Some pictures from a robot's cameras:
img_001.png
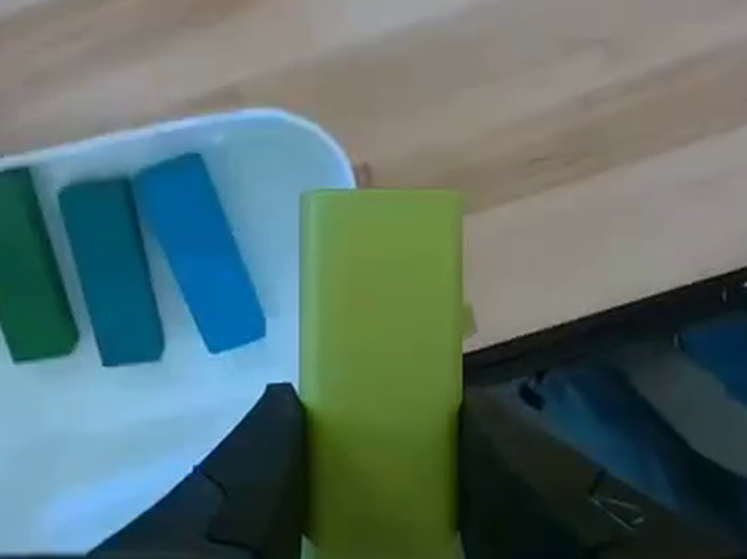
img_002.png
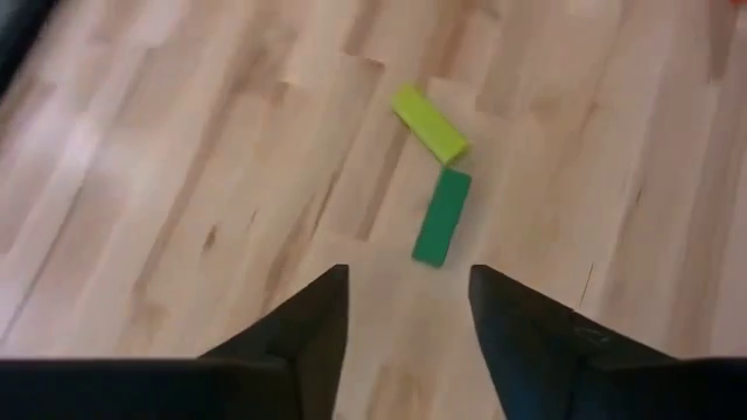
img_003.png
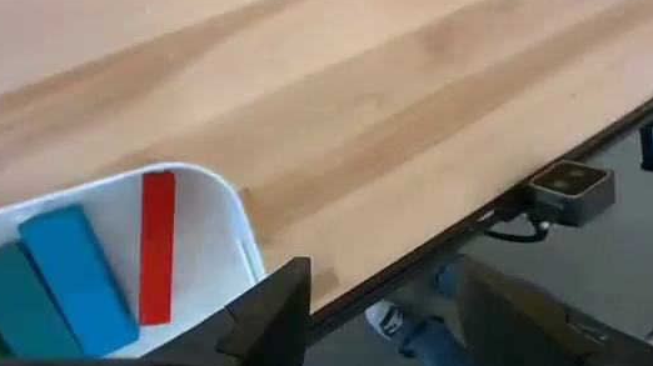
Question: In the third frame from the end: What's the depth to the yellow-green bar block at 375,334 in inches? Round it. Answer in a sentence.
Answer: The camera is separated from the yellow-green bar block at 375,334 by 4 in.

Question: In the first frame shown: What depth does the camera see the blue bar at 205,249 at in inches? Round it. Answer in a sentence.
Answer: The range from the camera to the blue bar at 205,249 is 10 in.

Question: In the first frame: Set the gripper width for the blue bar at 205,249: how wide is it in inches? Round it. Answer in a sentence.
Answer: The blue bar at 205,249 is approximately 1 in in width.

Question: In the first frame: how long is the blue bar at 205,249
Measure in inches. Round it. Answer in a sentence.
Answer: The length of the blue bar at 205,249 is about 3 in.

